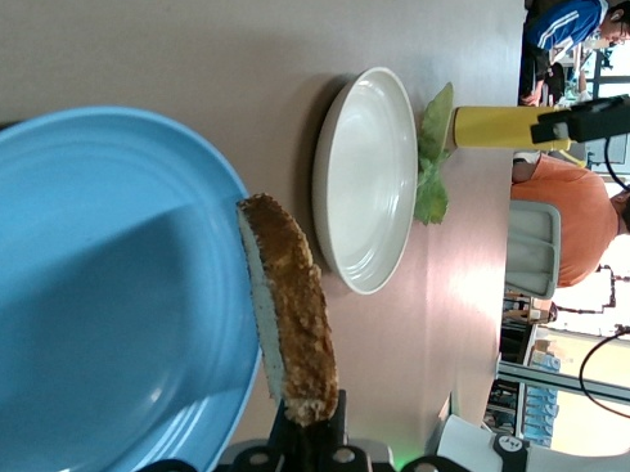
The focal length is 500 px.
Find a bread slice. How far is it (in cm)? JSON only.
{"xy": [286, 288], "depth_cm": 12.7}
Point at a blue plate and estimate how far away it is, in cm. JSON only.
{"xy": [94, 346], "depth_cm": 21.6}
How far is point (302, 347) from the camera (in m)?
0.124
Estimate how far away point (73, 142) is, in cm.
19.0
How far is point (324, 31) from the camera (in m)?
0.388
